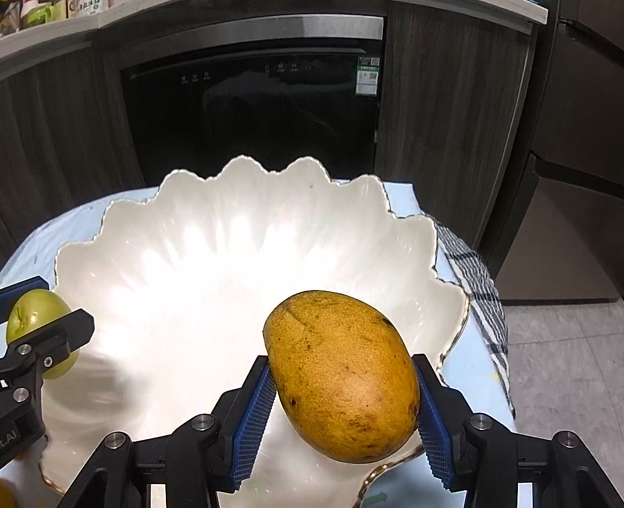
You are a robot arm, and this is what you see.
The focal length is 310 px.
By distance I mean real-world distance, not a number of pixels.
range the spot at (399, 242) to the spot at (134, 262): 215mm
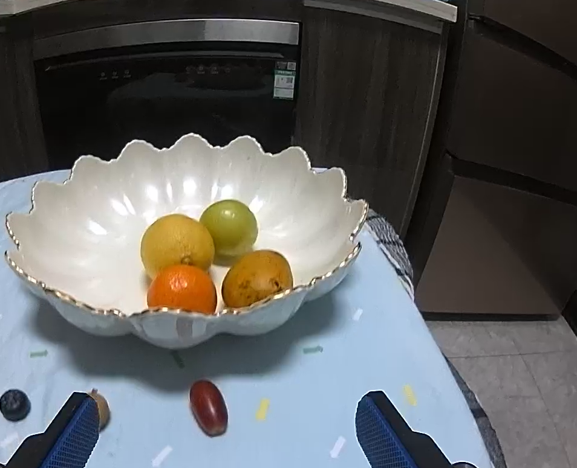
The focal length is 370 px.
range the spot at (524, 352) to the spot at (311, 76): 982mm
